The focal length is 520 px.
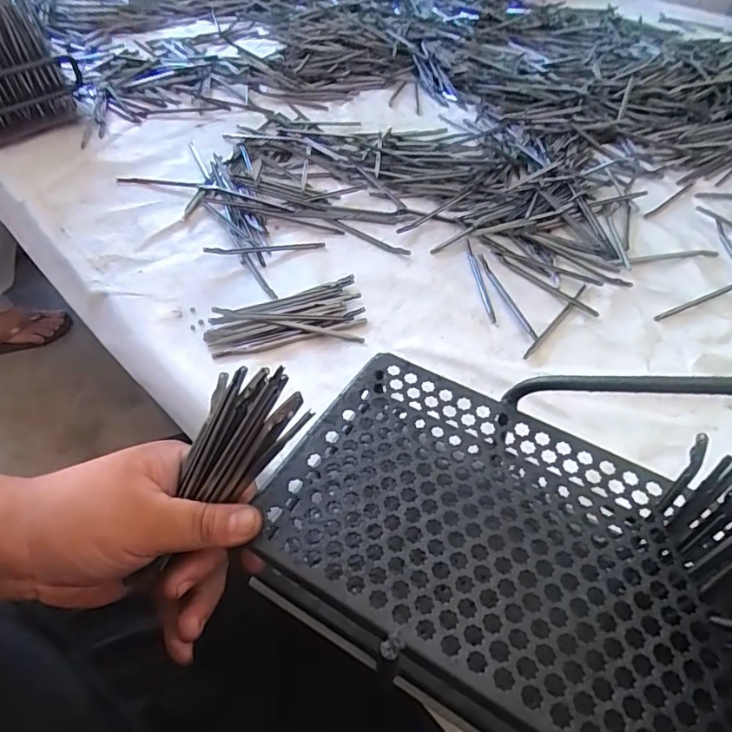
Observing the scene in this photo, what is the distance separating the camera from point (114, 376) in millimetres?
1056

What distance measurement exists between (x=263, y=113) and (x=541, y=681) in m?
0.742

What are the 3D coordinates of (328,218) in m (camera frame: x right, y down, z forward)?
(-0.041, -0.161, 0.568)

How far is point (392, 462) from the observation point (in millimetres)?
284

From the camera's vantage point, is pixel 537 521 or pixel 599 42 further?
pixel 599 42

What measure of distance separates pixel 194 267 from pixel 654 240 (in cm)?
47.2

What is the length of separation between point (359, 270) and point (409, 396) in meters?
0.237

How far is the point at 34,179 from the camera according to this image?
59.9cm

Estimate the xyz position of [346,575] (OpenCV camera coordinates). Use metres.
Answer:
(-0.009, 0.098, 0.243)

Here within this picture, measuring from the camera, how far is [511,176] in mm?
611

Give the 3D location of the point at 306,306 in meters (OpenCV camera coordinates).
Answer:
(-0.053, -0.053, 0.467)

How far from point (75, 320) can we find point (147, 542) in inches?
41.27

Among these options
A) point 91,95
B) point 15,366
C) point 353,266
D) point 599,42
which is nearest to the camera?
point 353,266

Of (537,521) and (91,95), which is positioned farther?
(91,95)

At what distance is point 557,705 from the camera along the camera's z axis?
21.2cm

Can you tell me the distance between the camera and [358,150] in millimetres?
665

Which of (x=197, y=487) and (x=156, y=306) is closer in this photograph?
(x=197, y=487)

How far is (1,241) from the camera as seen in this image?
1.004m

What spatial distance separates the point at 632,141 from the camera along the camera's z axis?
695 millimetres

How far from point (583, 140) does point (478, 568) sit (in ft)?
2.020

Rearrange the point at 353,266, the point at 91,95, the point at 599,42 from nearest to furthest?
the point at 353,266
the point at 91,95
the point at 599,42

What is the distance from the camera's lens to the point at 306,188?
608 mm

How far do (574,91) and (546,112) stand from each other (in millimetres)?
75
